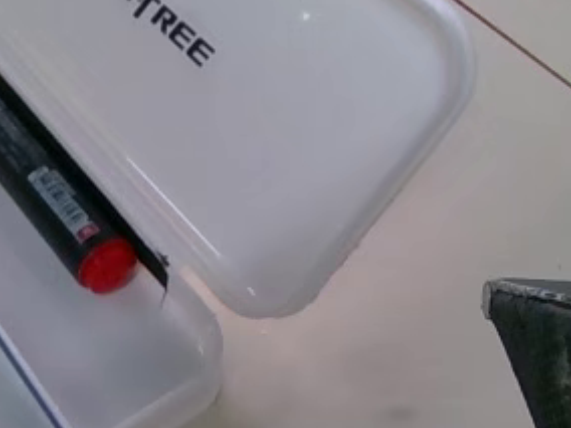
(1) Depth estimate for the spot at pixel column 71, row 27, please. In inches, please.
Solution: 9.6 inches.
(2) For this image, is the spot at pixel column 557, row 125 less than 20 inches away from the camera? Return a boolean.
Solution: True
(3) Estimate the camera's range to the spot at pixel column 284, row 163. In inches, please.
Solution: 8.1 inches.
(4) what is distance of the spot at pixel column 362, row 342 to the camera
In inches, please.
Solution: 9.0 inches.
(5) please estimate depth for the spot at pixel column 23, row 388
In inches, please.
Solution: 7.9 inches.
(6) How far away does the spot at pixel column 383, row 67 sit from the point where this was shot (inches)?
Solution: 7.7 inches.
